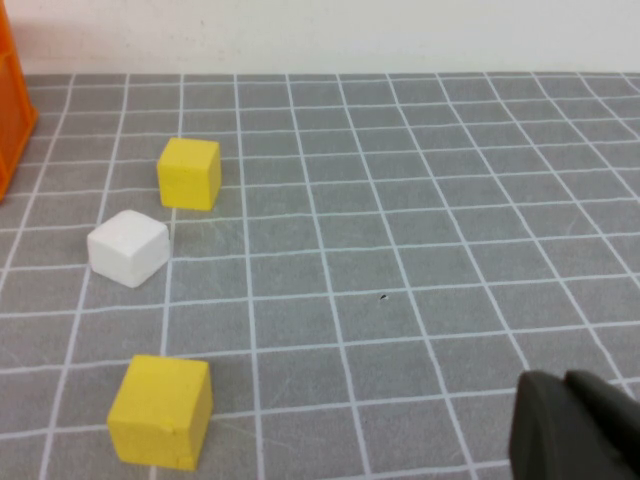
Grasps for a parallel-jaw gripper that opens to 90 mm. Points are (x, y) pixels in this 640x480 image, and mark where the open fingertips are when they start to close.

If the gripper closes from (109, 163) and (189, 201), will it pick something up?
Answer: No

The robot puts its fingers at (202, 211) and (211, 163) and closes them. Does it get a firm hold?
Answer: Yes

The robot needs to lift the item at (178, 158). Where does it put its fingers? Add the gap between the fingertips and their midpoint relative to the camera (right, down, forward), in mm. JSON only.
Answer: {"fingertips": [[153, 180], [232, 189]], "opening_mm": 58, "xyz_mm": [-91, -50, 442]}

